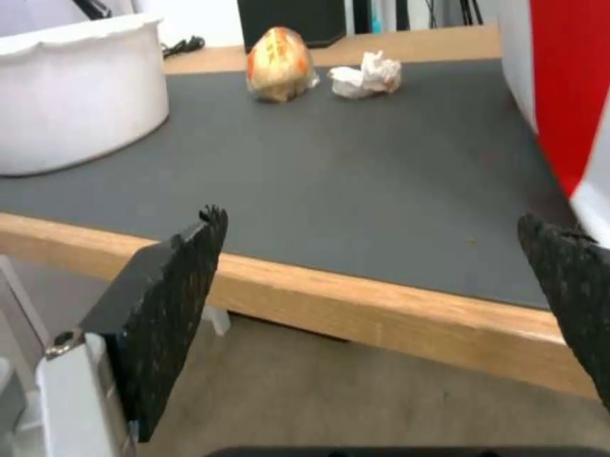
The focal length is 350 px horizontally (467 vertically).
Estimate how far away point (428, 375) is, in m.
1.070
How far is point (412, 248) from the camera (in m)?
0.198
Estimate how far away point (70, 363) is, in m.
0.062
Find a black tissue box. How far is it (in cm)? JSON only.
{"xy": [291, 9], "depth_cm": 68.7}
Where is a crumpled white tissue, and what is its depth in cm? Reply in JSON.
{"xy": [365, 74], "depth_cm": 38.3}
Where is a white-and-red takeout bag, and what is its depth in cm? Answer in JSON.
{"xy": [603, 86], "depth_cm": 14.5}
